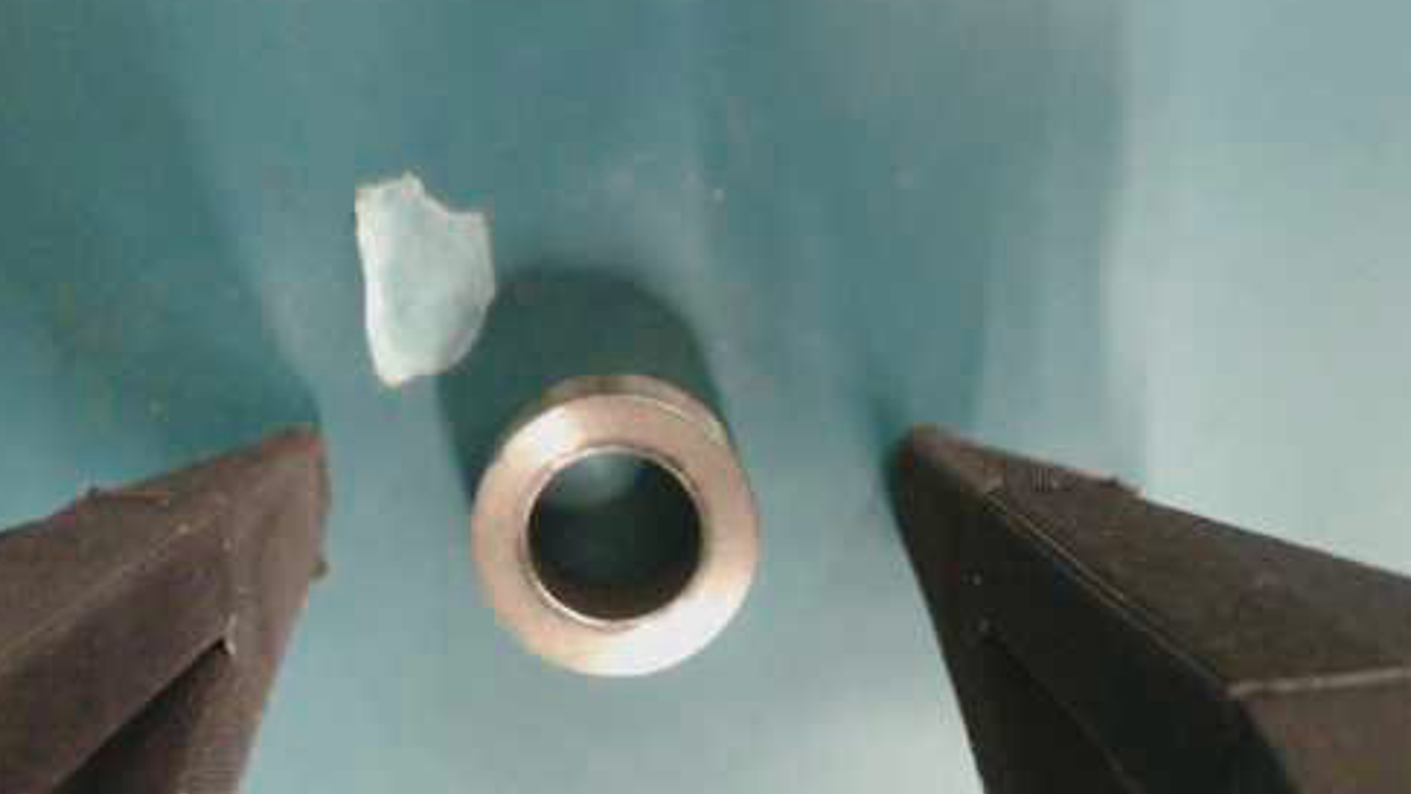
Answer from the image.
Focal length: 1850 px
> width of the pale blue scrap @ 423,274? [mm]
Probably around 12 mm.
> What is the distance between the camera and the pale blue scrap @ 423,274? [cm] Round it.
I'd estimate 16 cm.
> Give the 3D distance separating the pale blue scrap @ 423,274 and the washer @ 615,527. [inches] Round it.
Roughly 1 in.
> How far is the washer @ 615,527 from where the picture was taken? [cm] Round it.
About 17 cm.
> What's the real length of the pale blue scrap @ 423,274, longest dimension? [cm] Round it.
I make the pale blue scrap @ 423,274 about 2 cm.
